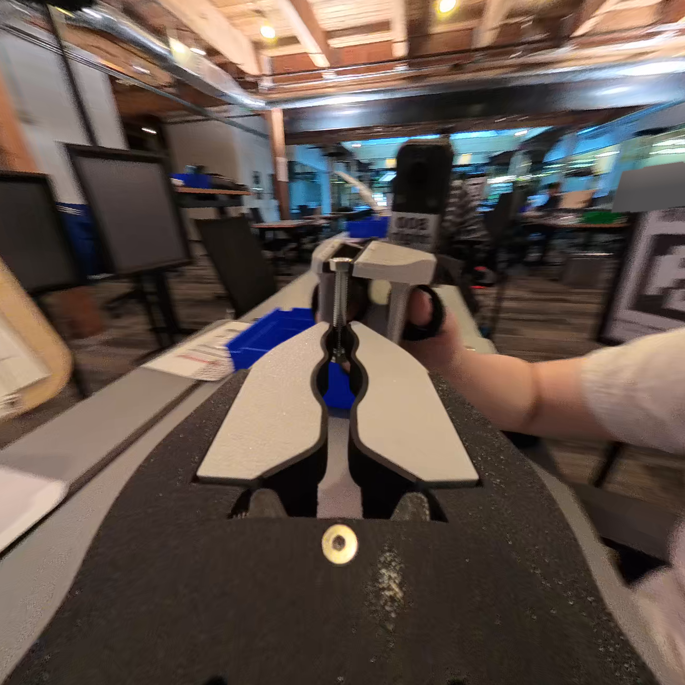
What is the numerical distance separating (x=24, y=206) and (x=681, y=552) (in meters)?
1.364

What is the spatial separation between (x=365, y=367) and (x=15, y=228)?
112.3 cm

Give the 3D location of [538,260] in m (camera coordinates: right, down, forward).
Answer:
(3.166, -1.322, 4.641)

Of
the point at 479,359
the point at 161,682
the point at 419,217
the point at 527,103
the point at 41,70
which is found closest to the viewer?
the point at 161,682

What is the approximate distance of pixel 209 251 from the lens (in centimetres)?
113.6

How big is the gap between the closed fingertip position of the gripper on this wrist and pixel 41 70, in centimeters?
613.7

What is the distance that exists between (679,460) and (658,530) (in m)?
1.364

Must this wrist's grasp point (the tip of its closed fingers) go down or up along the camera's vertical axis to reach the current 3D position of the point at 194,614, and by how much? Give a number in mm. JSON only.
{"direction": "down", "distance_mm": 47}

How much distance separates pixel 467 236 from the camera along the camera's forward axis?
199.4cm

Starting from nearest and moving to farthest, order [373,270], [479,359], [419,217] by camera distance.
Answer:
[373,270] → [419,217] → [479,359]

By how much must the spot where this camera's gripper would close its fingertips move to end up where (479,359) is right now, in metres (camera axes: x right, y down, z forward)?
(0.182, 0.030, 0.236)

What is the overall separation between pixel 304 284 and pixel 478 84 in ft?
17.858

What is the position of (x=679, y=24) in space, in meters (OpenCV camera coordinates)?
(4.219, -3.986, 3.602)

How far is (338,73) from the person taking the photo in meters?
4.737

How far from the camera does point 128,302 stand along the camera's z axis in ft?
11.290

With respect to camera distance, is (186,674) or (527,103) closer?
(186,674)

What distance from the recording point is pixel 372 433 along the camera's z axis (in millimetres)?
74

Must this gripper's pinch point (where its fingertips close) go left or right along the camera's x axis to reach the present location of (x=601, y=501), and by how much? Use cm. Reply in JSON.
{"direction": "right", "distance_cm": 39.6}

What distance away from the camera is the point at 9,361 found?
0.959 ft

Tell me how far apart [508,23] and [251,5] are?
356.9 centimetres

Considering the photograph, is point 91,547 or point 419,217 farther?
point 419,217

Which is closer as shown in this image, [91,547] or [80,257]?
[91,547]

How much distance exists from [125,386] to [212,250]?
75.9 centimetres

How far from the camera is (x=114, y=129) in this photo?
14.555 ft

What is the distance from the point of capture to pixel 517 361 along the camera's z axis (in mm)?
411

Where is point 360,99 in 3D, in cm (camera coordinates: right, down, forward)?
(30.5, -411.4, 486.3)

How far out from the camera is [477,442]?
2.87 inches
